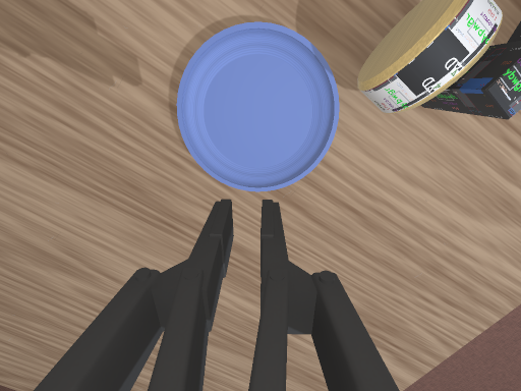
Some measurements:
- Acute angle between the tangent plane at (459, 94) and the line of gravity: 0°
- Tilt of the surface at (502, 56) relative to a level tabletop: 90°
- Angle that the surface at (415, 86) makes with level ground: 39°
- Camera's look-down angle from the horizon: 67°
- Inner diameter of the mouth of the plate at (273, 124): 135 mm
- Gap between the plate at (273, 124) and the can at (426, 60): 17 mm
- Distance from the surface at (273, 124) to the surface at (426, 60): 126 mm
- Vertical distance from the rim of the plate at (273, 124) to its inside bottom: 9 mm
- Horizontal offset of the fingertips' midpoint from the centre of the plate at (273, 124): 36 mm
